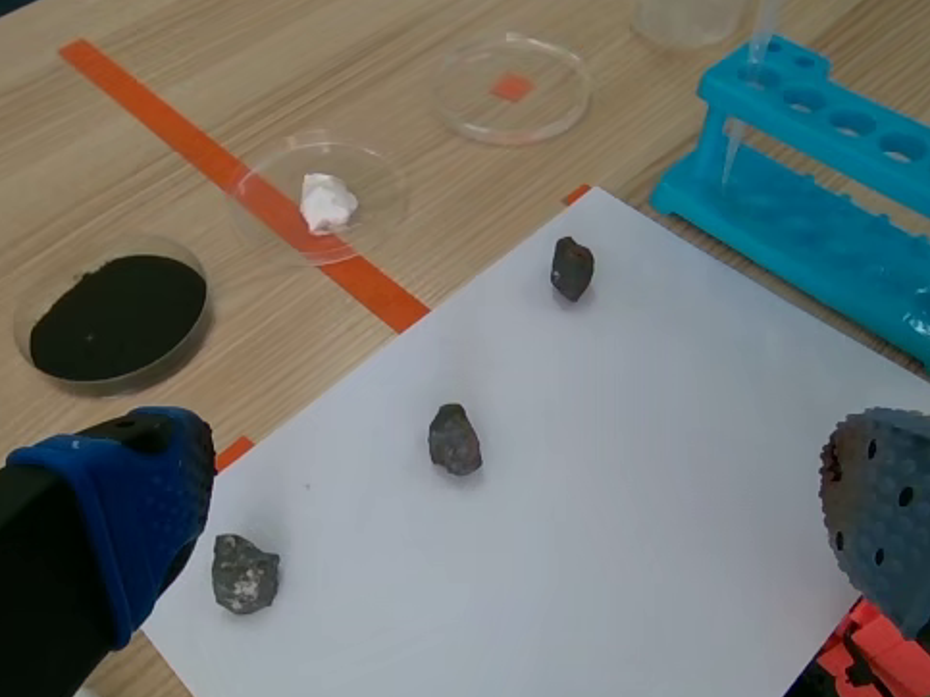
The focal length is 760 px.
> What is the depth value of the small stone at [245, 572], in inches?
About 10.5in.
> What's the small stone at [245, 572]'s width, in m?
About 0.023m.
